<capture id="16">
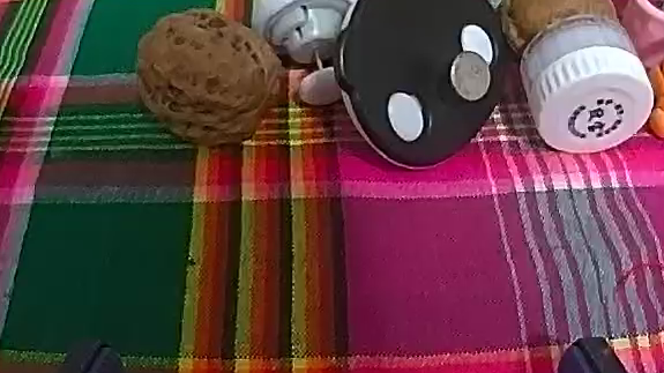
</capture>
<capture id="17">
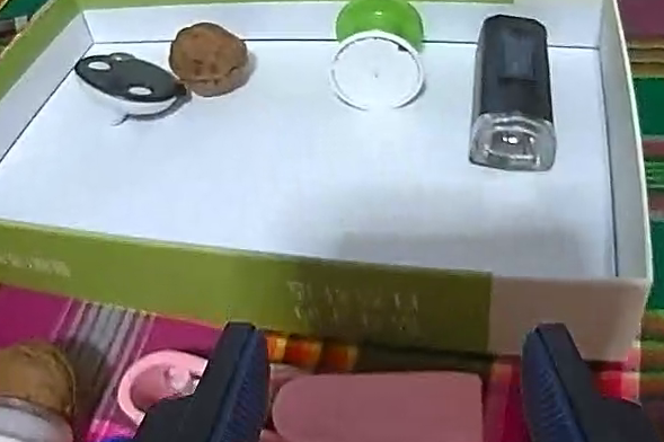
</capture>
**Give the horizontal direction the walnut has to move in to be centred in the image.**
right

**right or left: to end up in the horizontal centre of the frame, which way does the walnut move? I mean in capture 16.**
right

